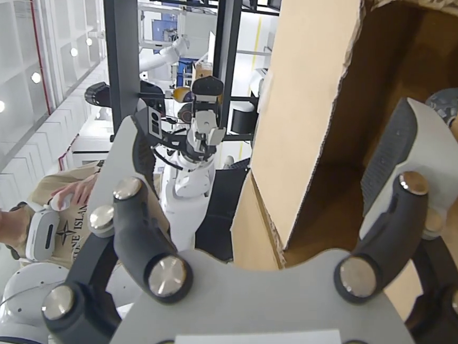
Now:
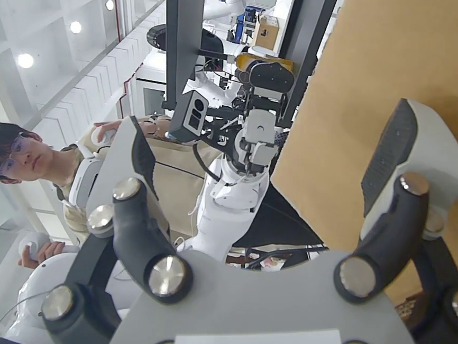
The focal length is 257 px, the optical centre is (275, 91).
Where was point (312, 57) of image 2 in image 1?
[231, 78]
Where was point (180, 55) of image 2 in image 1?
[121, 94]
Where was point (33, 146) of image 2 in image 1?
out of view
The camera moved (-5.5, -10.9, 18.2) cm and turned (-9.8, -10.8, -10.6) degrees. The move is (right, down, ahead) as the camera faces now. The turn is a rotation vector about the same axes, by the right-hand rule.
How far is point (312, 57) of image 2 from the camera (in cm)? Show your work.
Match in image 1: (231, 78)
Lens distortion: small
Corrected for the turn = (231, 78) rotated by (9.8, 10.8, 10.6) degrees = (287, 30)
Parallax in y = 30 - 57 = -27 px
Pixels from centre = 30 - 91 = -61 px
Depth = (focal length * move down - pixels from centre * move ahead) / parallax = (257 * (-10.9) - (-61) * 18.2) / (-27) = (-2801.3 - (-1110.2)) / (-27) = -1691.1 / (-27) = 62.6 cm
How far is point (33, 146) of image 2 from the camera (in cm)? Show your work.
Match in image 1: out of view, so can't triangulate
Estimated depth ≈ 76.3 cm
